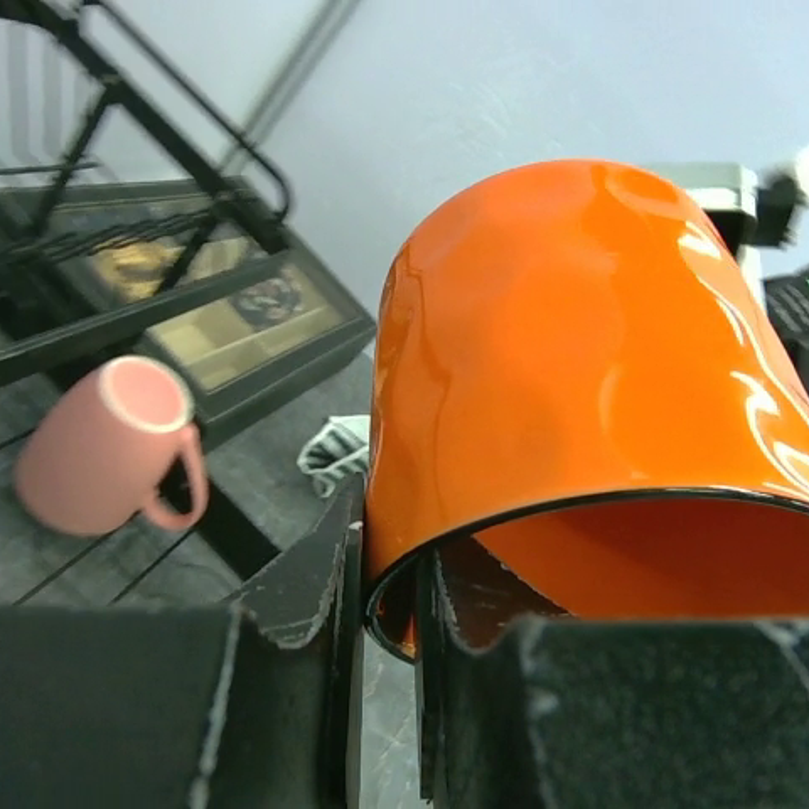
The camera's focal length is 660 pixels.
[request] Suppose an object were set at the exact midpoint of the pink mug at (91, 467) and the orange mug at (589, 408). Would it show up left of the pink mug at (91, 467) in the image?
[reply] no
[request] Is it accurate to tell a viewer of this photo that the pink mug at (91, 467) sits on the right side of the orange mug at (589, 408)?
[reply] no
